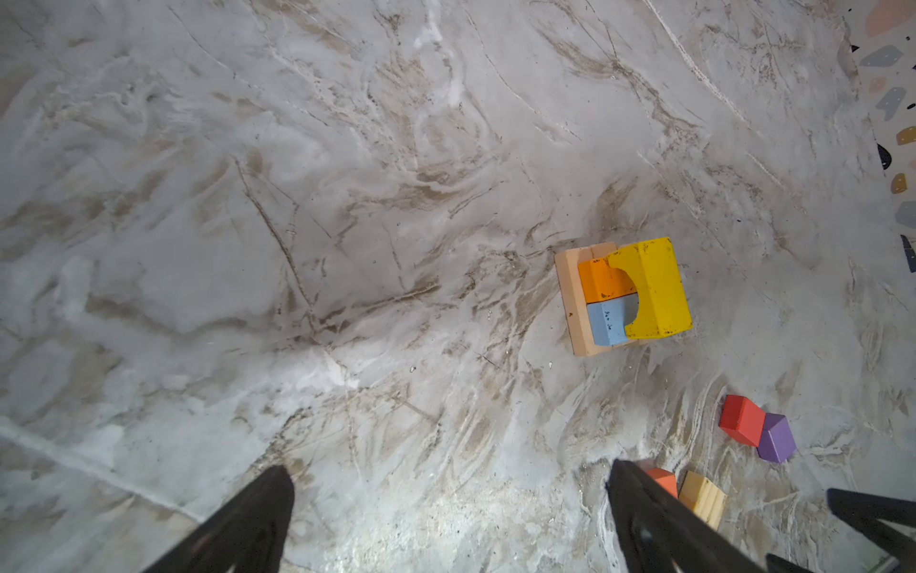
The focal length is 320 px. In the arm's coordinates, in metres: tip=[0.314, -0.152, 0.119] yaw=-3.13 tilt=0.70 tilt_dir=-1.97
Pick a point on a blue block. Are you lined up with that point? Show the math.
Blue block: at (607, 323)
Where the gripper would land if it went straight down: (392, 420)
Error right in the image ≈ 0.142 m
Error up in the image ≈ 0.056 m
Image right, in the arm's axes = (cos(yaw), sin(yaw)) = (cos(-3.13), sin(-3.13)) = (-1.000, -0.012)
Image up, in the arm's axes = (-sin(yaw), cos(yaw)) = (0.012, -1.000)
Move = error right × image right + error up × image up = 0.142 × (-1.000, -0.012) + 0.056 × (0.012, -1.000) = (-0.141, -0.058) m
Goal = tip + move = (0.314, -0.152) + (-0.141, -0.058) = (0.173, -0.210) m
Length of the move = √((-0.141)² + (-0.058)²) = 0.152 m
Lined up (within 0.02 m)? 0.152 ≥ 0.02, so no
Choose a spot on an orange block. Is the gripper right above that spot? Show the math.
Orange block: at (602, 281)
Where the gripper would land if it went straight down: (392, 420)
Error right in the image ≈ 0.140 m
Error up in the image ≈ 0.084 m
Image right, in the arm's axes = (cos(yaw), sin(yaw)) = (cos(-3.13), sin(-3.13)) = (-1.000, -0.012)
Image up, in the arm's axes = (-sin(yaw), cos(yaw)) = (0.012, -1.000)
Move = error right × image right + error up × image up = 0.140 × (-1.000, -0.012) + 0.084 × (0.012, -1.000) = (-0.139, -0.086) m
Goal = tip + move = (0.314, -0.152) + (-0.139, -0.086) = (0.175, -0.238) m
Length of the move = √((-0.139)² + (-0.086)²) = 0.163 m
Lined up (within 0.02 m)? 0.163 ≥ 0.02, so no
